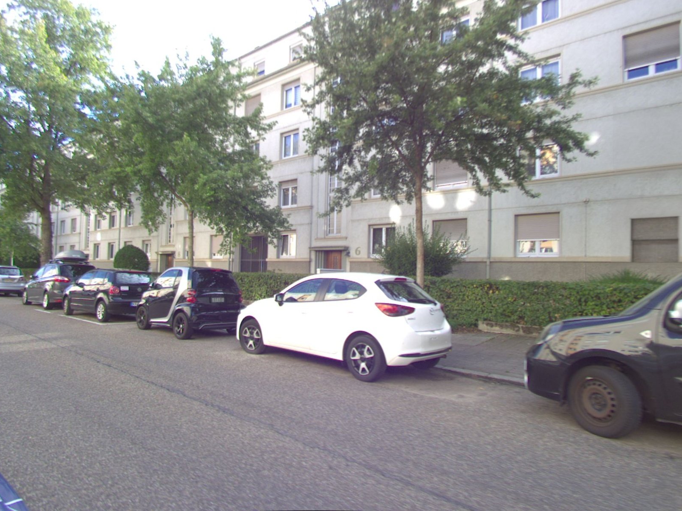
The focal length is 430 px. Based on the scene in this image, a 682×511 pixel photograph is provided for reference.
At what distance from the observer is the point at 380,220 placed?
70.6 feet

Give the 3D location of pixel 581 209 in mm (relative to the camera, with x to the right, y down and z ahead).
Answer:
(8803, -1656, 16149)

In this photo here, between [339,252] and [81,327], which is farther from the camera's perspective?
[339,252]

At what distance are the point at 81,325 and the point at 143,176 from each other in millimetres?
9238

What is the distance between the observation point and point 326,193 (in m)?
24.2

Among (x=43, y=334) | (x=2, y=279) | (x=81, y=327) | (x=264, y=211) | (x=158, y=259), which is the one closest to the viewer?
(x=43, y=334)

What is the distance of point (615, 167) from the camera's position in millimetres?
15536

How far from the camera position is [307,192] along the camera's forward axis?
81.1 ft

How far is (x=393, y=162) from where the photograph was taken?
37.9 ft

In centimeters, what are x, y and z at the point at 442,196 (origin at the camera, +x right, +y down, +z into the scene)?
(456, -258, 1948)

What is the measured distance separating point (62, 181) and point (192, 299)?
2800 cm

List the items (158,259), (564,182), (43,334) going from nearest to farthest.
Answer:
(43,334) → (564,182) → (158,259)

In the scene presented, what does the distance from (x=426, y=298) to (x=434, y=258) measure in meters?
9.03

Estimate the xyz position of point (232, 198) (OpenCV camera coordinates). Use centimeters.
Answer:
(-421, -216, 1628)

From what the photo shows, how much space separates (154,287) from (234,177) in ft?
20.3

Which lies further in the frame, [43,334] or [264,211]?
[264,211]

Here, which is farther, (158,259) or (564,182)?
(158,259)

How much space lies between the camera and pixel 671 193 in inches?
575

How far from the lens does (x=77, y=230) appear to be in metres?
46.4

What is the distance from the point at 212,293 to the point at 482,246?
12.8m

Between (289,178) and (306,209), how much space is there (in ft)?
8.11

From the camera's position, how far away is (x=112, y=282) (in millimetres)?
11074

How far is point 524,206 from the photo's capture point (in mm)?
17365
